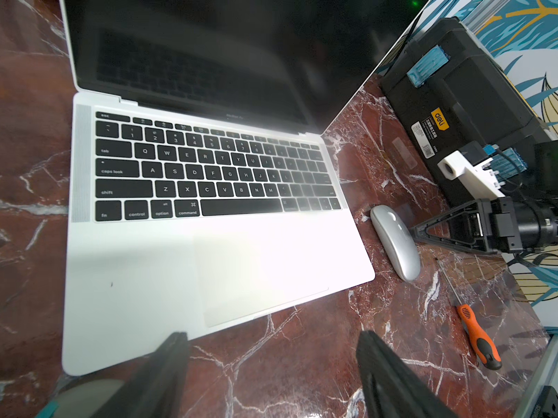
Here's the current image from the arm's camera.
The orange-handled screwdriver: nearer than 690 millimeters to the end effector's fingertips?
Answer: Yes.
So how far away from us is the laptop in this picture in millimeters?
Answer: About 218 millimeters.
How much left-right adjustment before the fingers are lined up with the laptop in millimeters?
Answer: 55 millimeters left.
